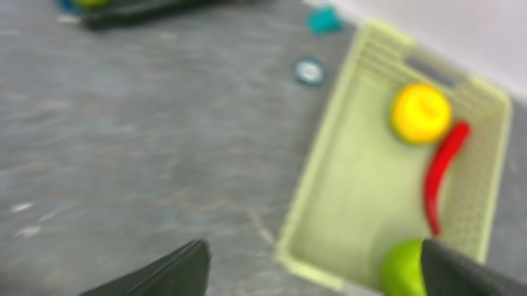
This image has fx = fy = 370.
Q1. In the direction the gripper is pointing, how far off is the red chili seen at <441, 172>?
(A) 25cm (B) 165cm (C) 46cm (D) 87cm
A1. (A) 25cm

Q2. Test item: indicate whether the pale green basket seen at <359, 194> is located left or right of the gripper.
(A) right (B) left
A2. (A) right

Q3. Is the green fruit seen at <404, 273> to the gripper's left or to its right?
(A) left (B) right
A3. (B) right

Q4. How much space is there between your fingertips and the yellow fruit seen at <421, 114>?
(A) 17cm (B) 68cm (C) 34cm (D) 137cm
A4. (C) 34cm

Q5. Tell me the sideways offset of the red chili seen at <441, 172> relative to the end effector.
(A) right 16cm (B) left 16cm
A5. (A) right 16cm

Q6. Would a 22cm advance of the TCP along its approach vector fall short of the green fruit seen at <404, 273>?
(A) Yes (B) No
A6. (B) No

